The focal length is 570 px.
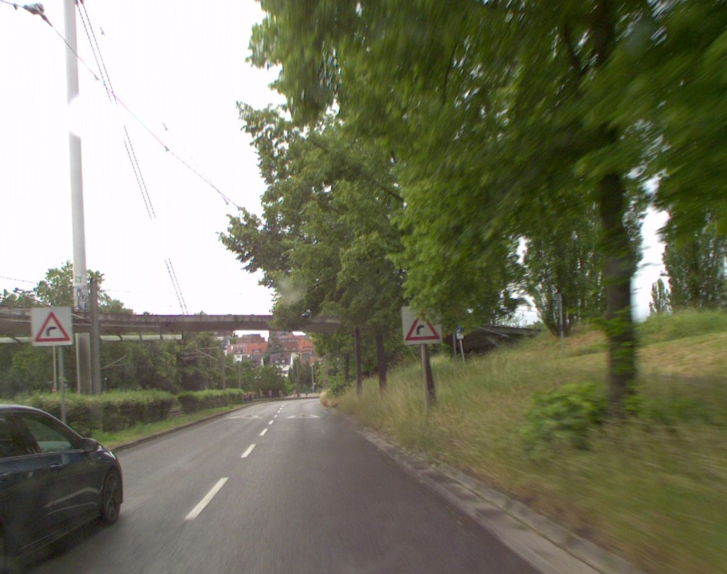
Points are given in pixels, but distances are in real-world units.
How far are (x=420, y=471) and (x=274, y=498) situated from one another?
279 cm

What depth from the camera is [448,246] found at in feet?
28.6

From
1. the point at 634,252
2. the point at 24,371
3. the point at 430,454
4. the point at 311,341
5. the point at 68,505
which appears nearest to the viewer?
the point at 68,505

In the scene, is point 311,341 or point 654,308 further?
point 311,341

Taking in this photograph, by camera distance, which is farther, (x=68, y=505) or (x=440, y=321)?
(x=440, y=321)

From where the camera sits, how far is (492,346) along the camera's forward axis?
119 feet

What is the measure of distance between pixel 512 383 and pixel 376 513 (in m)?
9.85

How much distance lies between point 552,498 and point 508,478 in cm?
92

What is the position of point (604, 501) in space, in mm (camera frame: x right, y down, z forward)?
(1754, 1556, 4198)

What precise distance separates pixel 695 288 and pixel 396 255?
1828 inches

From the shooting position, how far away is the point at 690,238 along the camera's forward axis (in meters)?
9.71

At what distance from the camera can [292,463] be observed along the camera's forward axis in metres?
10.3

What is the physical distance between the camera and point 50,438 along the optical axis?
4826 mm

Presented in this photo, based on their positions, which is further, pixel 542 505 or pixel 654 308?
pixel 654 308

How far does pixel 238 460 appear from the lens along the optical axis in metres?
11.2

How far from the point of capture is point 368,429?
16.9 meters

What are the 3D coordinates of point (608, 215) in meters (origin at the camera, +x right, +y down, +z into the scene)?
(2.74, -0.75, 7.06)

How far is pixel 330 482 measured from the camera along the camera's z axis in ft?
27.2

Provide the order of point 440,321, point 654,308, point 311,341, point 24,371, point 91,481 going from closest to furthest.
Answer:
point 91,481
point 440,321
point 654,308
point 311,341
point 24,371

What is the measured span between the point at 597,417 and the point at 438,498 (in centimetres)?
210

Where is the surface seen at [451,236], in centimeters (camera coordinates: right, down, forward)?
(126, -70, 892)

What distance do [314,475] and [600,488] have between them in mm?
5337

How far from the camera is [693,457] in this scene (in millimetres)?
4735
